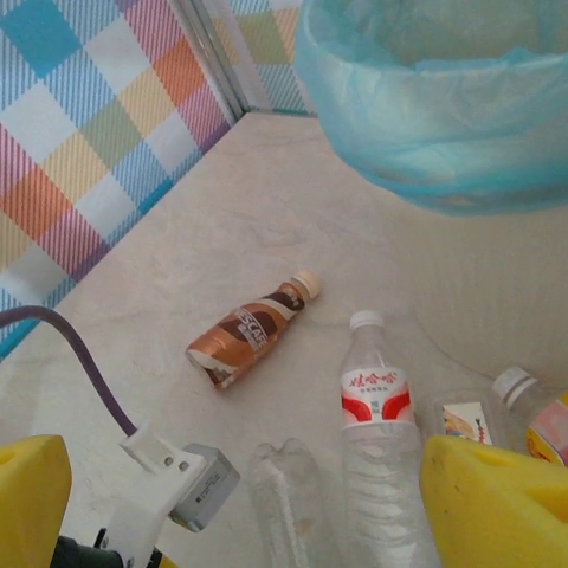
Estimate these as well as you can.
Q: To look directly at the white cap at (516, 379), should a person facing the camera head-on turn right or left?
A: Left.
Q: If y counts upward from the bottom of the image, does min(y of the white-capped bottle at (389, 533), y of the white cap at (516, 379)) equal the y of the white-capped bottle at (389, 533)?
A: Yes.
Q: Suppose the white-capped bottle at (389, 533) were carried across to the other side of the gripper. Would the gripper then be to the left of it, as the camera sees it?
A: No.
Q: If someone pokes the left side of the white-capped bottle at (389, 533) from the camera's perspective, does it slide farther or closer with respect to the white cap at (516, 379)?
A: Closer.
